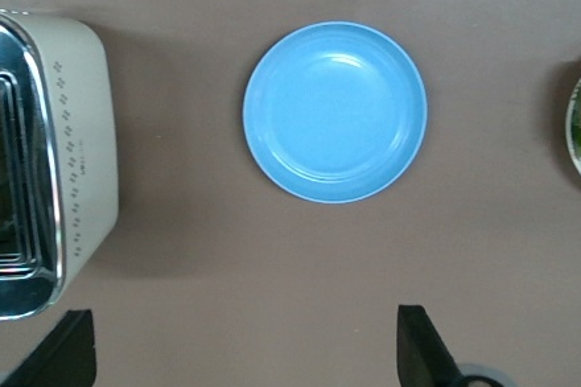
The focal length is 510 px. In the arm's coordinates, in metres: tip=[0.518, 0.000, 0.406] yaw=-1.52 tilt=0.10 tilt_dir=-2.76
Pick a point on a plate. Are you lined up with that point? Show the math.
Plate: at (334, 107)
Where the gripper would land: (259, 116)
Gap right in the image ≈ 0.082 m
Gap up in the image ≈ 0.007 m
Image right, in the arm's axes = (cos(yaw), sin(yaw)) = (cos(-1.52), sin(-1.52)) = (0.051, -0.999)
Image up, in the arm's axes = (-sin(yaw), cos(yaw)) = (0.999, 0.051)
Move = gap right × image right + gap up × image up = 0.082 × (0.051, -0.999) + 0.007 × (0.999, 0.051) = (0.011, -0.082) m
New position = tip + move = (0.518, 0.000) + (0.011, -0.082) = (0.529, -0.082) m
Length of the move = √(0.011² + (-0.082)²) = 0.083 m
Lined up (within 0.02 m)? 0.083 ≥ 0.02, so no
